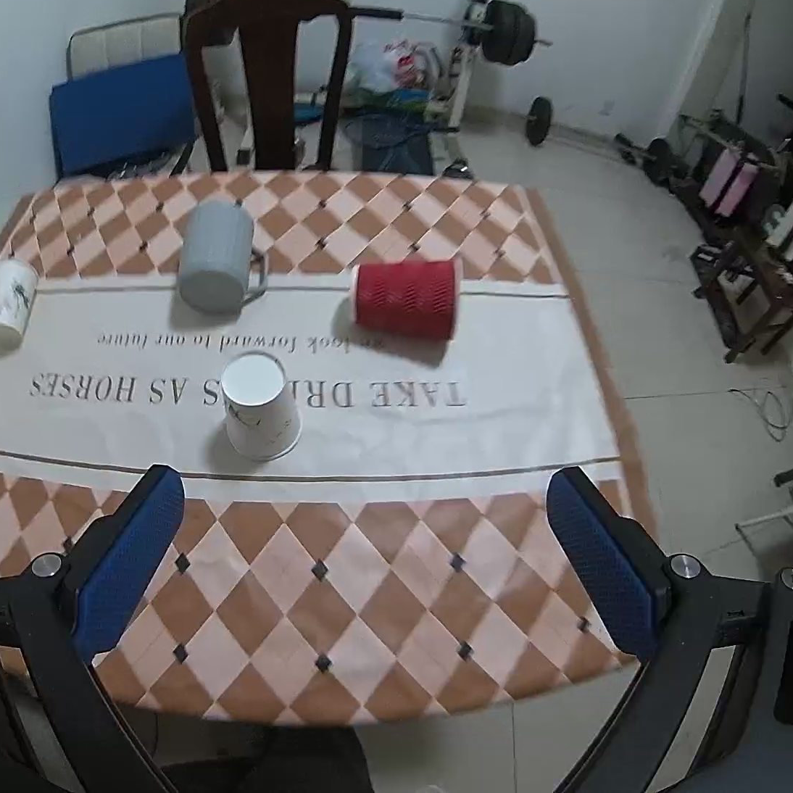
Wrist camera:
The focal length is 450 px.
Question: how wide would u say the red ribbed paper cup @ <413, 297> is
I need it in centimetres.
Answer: I'd estimate 10.6 cm.

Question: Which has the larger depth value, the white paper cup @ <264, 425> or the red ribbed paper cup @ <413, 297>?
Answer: The more distant is the red ribbed paper cup.

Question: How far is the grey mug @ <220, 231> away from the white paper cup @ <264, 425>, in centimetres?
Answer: Roughly 22.2 cm in a straight line.

